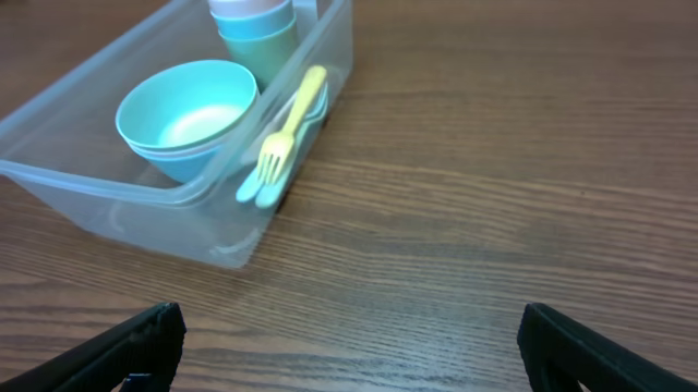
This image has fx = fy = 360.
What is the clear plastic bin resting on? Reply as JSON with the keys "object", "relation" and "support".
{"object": "clear plastic bin", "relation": "on", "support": "wooden table"}
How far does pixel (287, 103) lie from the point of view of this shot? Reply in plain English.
The camera is separated from pixel (287, 103) by 27.2 centimetres.
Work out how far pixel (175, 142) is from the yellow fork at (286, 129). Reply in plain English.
The Euclidean distance from pixel (175, 142) to the yellow fork at (286, 129) measures 13.3 centimetres.
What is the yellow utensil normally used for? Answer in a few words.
Eating food
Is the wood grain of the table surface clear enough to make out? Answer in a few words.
Yes, it is visible
